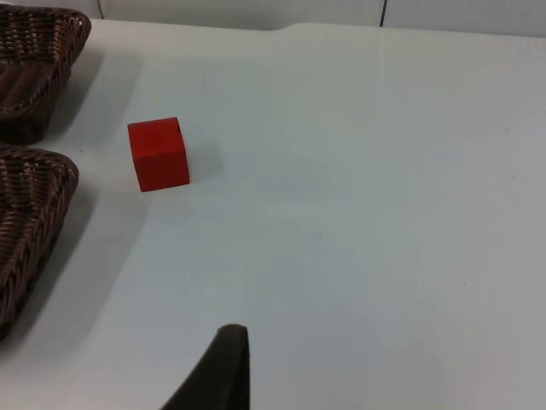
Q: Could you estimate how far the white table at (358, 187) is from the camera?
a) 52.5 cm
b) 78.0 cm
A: a) 52.5 cm
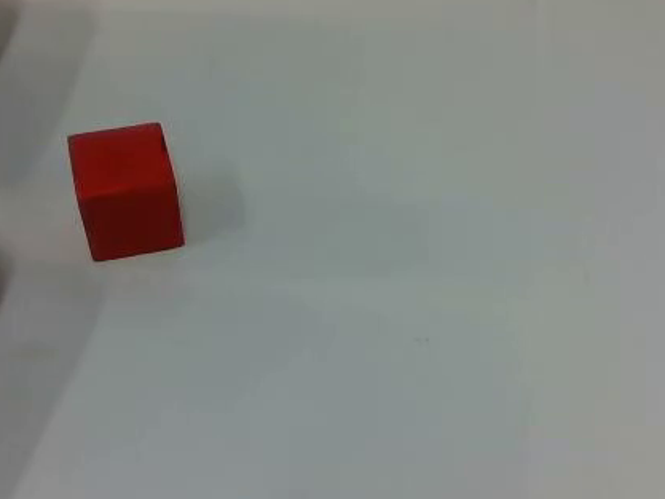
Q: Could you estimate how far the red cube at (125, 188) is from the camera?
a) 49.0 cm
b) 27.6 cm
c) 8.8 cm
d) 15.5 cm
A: a) 49.0 cm
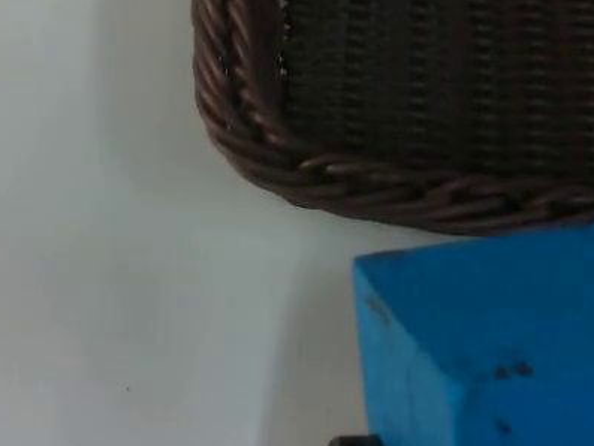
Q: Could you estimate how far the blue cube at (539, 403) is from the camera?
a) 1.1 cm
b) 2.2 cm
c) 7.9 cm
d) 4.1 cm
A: c) 7.9 cm
